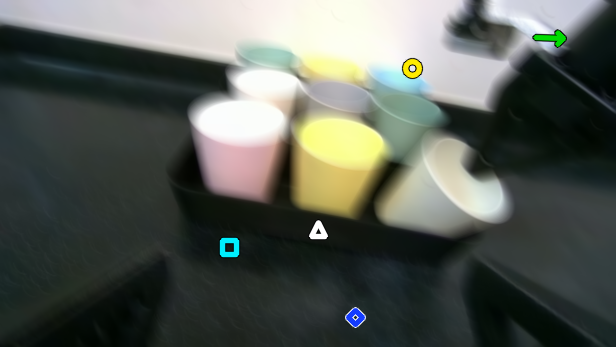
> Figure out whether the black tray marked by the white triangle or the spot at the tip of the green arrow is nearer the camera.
The spot at the tip of the green arrow.
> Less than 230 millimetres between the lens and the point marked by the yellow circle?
Nope.
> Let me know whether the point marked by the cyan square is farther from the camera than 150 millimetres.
Yep.
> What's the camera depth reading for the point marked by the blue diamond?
225 millimetres.
